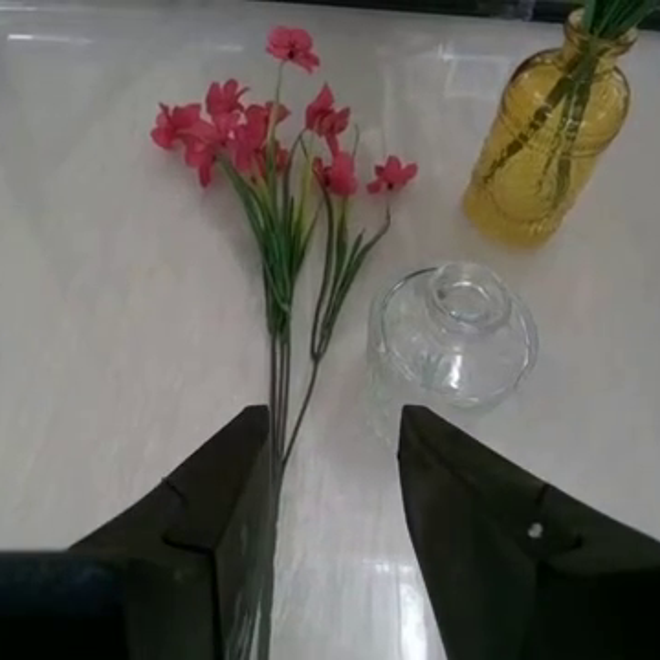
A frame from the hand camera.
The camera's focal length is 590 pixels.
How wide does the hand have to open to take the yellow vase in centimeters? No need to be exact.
~6 centimetres
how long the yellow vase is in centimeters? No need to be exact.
~12 centimetres
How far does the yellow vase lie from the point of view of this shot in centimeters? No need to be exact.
~29 centimetres
